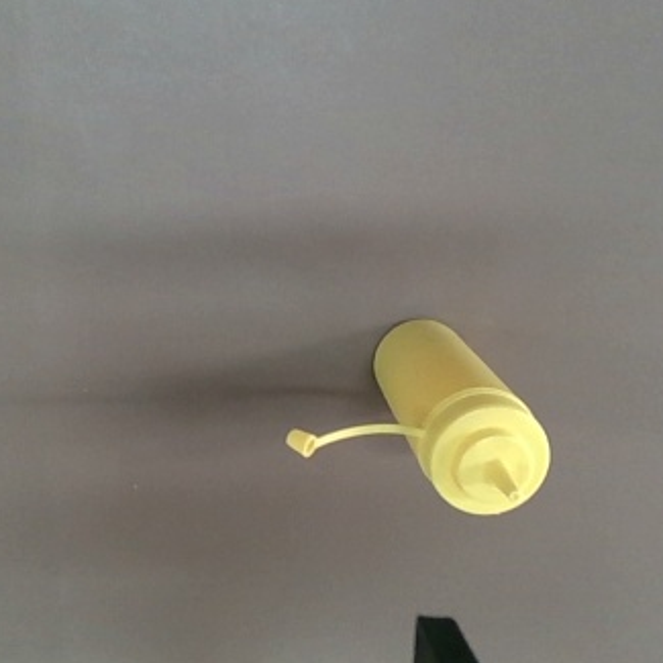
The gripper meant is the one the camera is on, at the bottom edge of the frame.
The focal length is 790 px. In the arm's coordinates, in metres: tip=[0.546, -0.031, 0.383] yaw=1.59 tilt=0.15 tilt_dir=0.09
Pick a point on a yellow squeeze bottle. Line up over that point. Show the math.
Yellow squeeze bottle: at (474, 435)
Spot straight below the gripper: (213, 285)
Offset right in the picture ≈ 0.130 m
Offset up in the picture ≈ -0.046 m
Picture right, in the arm's axes = (cos(yaw), sin(yaw)) = (cos(1.59), sin(1.59)) = (-0.019, 1.000)
Picture up, in the arm's axes = (-sin(yaw), cos(yaw)) = (-1.000, -0.019)
Move = offset right × picture right + offset up × picture up = 0.130 × (-0.019, 1.000) + (-0.046) × (-1.000, -0.019) = (0.044, 0.131) m
Goal = tip + move = (0.546, -0.031) + (0.044, 0.131) = (0.590, 0.100) m
Length of the move = √(0.044² + 0.131²) = 0.138 m
Lined up to begin with (within 0.02 m)? 0.138 ≥ 0.02, so no
